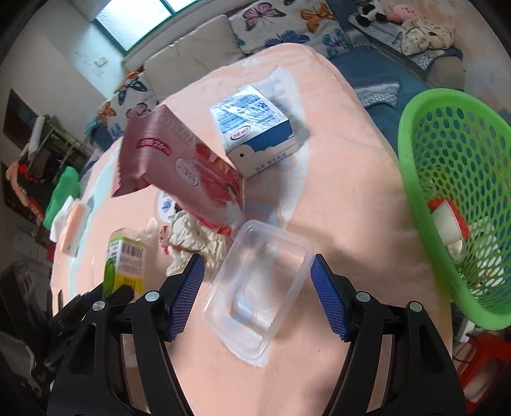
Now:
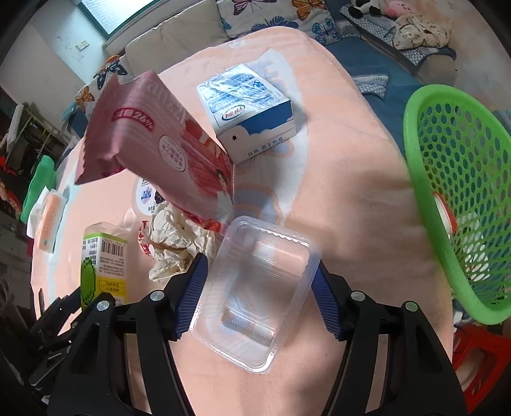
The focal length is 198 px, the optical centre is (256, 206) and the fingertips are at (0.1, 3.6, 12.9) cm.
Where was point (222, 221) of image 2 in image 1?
[232, 226]
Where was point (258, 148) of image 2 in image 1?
[264, 163]
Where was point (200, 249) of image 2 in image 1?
[212, 252]
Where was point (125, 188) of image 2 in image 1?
[147, 199]
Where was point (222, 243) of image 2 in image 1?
[232, 245]
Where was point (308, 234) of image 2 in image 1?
[306, 236]
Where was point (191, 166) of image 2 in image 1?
[203, 181]
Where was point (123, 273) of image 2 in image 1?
[141, 272]
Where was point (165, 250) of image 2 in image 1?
[182, 251]
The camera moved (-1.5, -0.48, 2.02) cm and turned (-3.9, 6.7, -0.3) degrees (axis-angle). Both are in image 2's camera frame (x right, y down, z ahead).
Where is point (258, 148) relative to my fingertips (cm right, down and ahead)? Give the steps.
In image 1: (264, 163)
Lens distortion: small
Without the rotation = (264, 163) rotated by (3.9, -6.7, 0.3) degrees = (241, 149)
Disparity in x = 241 − 258 = -17 px
Pixels from centre = 241 − 256 = -15 px
Depth = (focal length × move right − pixels from centre × move ahead) / disparity = (198 × (-1.5) − (-15) × 2.02) / (-17) = (-297 − (-30.3)) / (-17) = -266.7 / (-17) = 15.7 cm
Right of the camera ≈ 0.1 cm
Down from the camera ≈ -4.8 cm
From the fingertips = (right, down, depth) − fingertips = (0.1, -4.8, 15.7) − (0.1, 3.6, 12.9) = (0.0, -8.4, 2.8) cm
If I closed now, would that point be between the fingertips? no
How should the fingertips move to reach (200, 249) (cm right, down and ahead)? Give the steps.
In image 1: (212, 252)
Lens distortion: too large to triangulate
Depth by eye ≈ 12.3 cm
Right of the camera ≈ -3.7 cm
Down from the camera ≈ 2.8 cm
From the fingertips = (right, down, depth) − fingertips = (-3.7, 2.8, 12.3) − (0.1, 3.6, 12.9) = (-3.8, -0.8, -0.6) cm
If I closed now, would that point be between the fingertips? maybe
